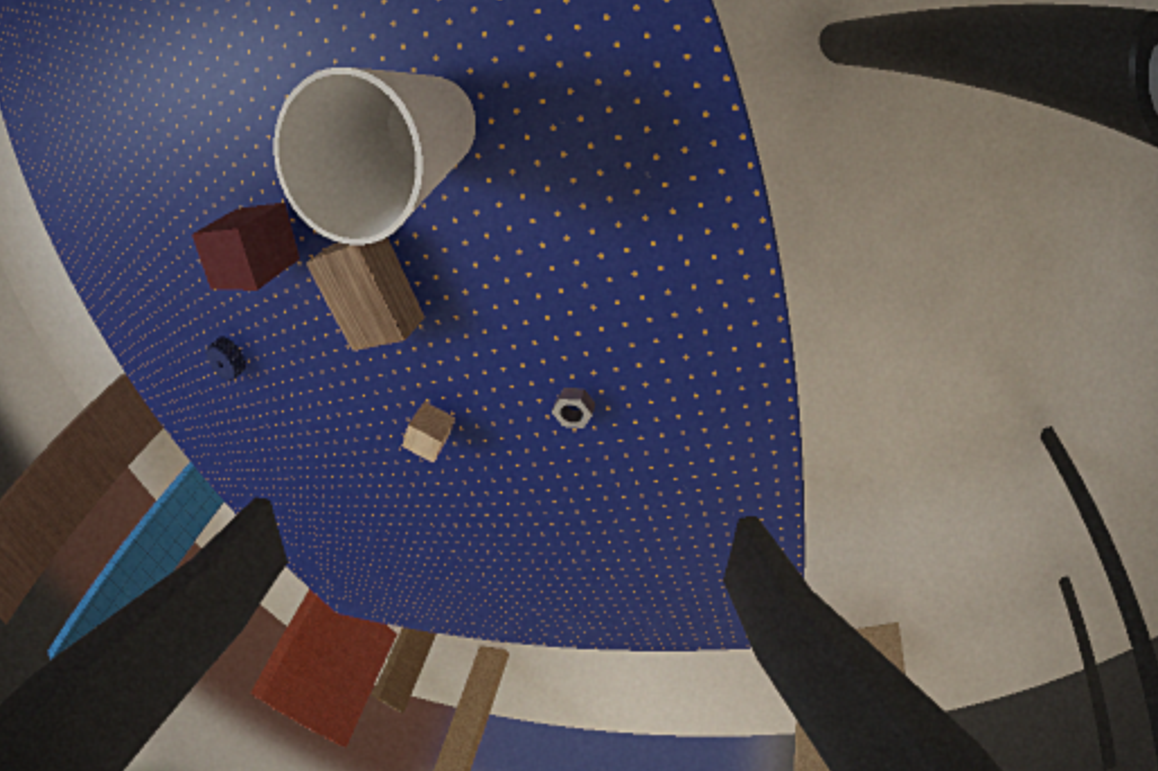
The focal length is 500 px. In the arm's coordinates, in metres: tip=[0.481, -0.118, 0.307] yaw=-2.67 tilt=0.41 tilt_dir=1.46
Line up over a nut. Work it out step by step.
Nut: at (571, 413)
Where the gripper would land: (630, 202)
Offset right in the image ≈ -0.025 m
Offset up in the image ≈ -0.160 m
Image right, in the arm's axes = (cos(yaw), sin(yaw)) = (cos(-2.67), sin(-2.67)) = (-0.891, -0.454)
Image up, in the arm's axes = (-sin(yaw), cos(yaw)) = (0.454, -0.891)
Move = offset right × image right + offset up × image up = -0.025 × (-0.891, -0.454) + (-0.160) × (0.454, -0.891) = (-0.050, 0.154) m
Goal = tip + move = (0.481, -0.118) + (-0.050, 0.154) = (0.431, 0.036) m
Length of the move = √((-0.050)² + 0.154²) = 0.162 m
Already lined up (within 0.02 m)? 0.162 ≥ 0.02, so no
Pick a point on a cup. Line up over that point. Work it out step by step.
Cup: at (368, 147)
Where the gripper would land: (630, 202)
Offset right in the image ≈ -0.149 m
Offset up in the image ≈ 0.031 m
Image right, in the arm's axes = (cos(yaw), sin(yaw)) = (cos(-2.67), sin(-2.67)) = (-0.891, -0.454)
Image up, in the arm's axes = (-sin(yaw), cos(yaw)) = (0.454, -0.891)
Move = offset right × image right + offset up × image up = -0.149 × (-0.891, -0.454) + 0.031 × (0.454, -0.891) = (0.147, 0.040) m
Goal = tip + move = (0.481, -0.118) + (0.147, 0.040) = (0.628, -0.078) m
Length of the move = √(0.147² + 0.040²) = 0.152 m
Already lined up (within 0.02 m)? 0.152 ≥ 0.02, so no
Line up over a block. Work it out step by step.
Block: at (366, 294)
Where the gripper would land: (630, 202)
Offset right in the image ≈ -0.161 m
Offset up in the image ≈ -0.065 m
Image right, in the arm's axes = (cos(yaw), sin(yaw)) = (cos(-2.67), sin(-2.67)) = (-0.891, -0.454)
Image up, in the arm's axes = (-sin(yaw), cos(yaw)) = (0.454, -0.891)
Move = offset right × image right + offset up × image up = -0.161 × (-0.891, -0.454) + (-0.065) × (0.454, -0.891) = (0.114, 0.131) m
Goal = tip + move = (0.481, -0.118) + (0.114, 0.131) = (0.595, 0.013) m
Length of the move = √(0.114² + 0.131²) = 0.174 m
Already lined up (within 0.02 m)? 0.174 ≥ 0.02, so no
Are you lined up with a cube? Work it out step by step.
Cube: at (429, 431)
Where the gripper would land: (630, 202)
Offset right in the image ≈ -0.134 m
Offset up in the image ≈ -0.188 m
Image right, in the arm's axes = (cos(yaw), sin(yaw)) = (cos(-2.67), sin(-2.67)) = (-0.891, -0.454)
Image up, in the arm's axes = (-sin(yaw), cos(yaw)) = (0.454, -0.891)
Move = offset right × image right + offset up × image up = -0.134 × (-0.891, -0.454) + (-0.188) × (0.454, -0.891) = (0.034, 0.228) m
Goal = tip + move = (0.481, -0.118) + (0.034, 0.228) = (0.515, 0.110) m
Length of the move = √(0.034² + 0.228²) = 0.231 m
Lined up (within 0.02 m)? 0.231 ≥ 0.02, so no
